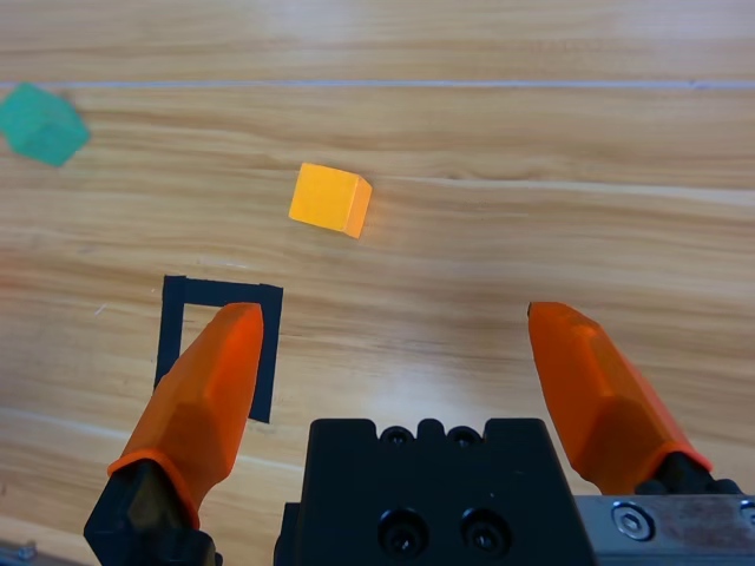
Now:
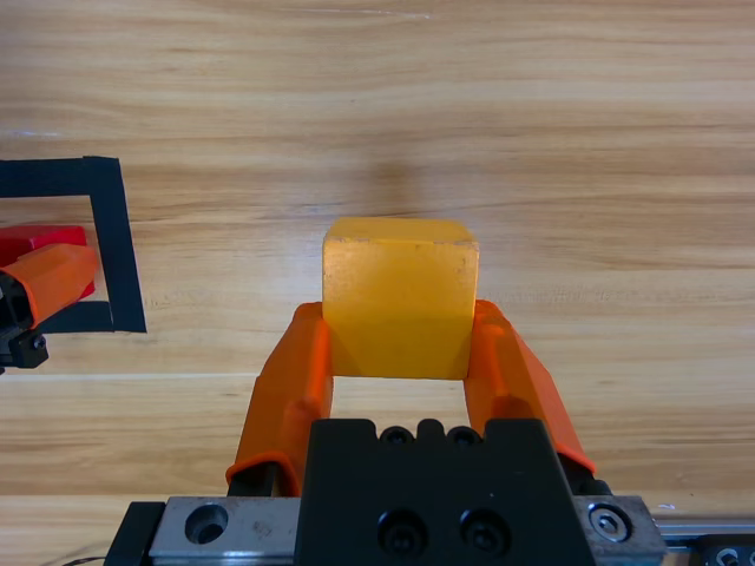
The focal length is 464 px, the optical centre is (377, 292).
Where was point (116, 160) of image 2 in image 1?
[281, 289]
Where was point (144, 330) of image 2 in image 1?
[267, 421]
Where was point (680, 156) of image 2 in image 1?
[747, 342]
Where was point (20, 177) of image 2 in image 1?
[214, 292]
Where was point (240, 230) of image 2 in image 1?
[359, 353]
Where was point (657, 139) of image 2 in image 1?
[723, 325]
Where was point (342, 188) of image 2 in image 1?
[445, 331]
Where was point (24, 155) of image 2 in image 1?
[221, 278]
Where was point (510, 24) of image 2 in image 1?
[590, 225]
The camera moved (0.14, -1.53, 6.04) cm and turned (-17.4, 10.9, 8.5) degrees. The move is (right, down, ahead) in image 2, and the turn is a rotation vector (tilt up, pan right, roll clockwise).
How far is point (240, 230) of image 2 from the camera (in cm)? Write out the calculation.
In image 1: (359, 353)
Lens distortion: small
With the camera's turn undone = (359, 353) rotated by (17.4, -10.9, -8.5) degrees = (267, 220)
Disparity in x = 267 - 240 = 27 px
Pixels from centre = 267 - 377 = -110 px
Depth = (focal length * move right - pixels from centre * move ahead) / disparity = (464 * 0.14 - (-110) * 6.04) / 27 = (64.96 - (-664.4)) / 27 = 729.36 / 27 = 27.0 cm
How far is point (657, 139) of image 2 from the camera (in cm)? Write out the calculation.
In image 1: (723, 325)
Lens distortion: small
With the camera's turn undone = (723, 325) rotated by (17.4, -10.9, -8.5) degrees = (602, 144)
Disparity in x = 602 - 657 = -55 px
Pixels from centre = 602 - 377 = 225 px
Depth = (focal length * move right - pixels from centre * move ahead) / disparity = (464 * 0.14 - 225 * 6.04) / (-55) = (64.96 - 1359) / (-55) = -1294.04 / (-55) = 23.5 cm
